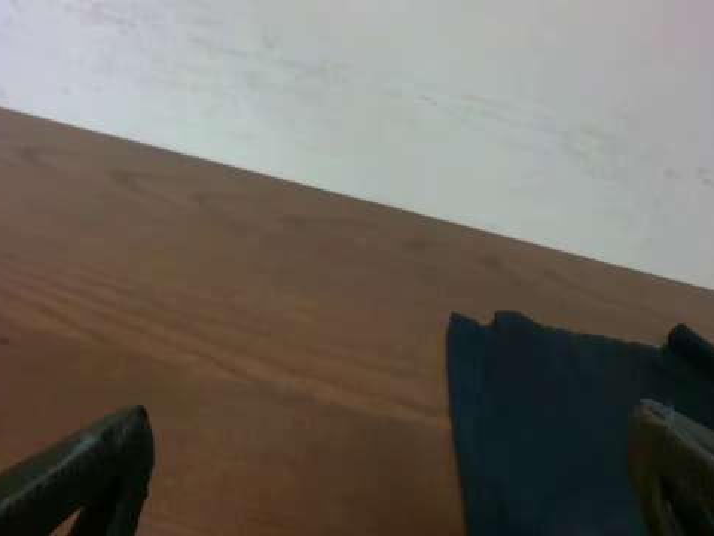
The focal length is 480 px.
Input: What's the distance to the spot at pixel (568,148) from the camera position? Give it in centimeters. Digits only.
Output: 53.8
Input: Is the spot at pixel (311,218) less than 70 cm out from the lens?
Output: Yes
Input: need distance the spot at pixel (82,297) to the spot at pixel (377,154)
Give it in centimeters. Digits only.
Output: 35.0
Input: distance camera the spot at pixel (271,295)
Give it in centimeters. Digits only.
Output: 41.1
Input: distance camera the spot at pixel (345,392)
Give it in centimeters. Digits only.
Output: 33.4
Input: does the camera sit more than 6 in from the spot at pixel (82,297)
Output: Yes
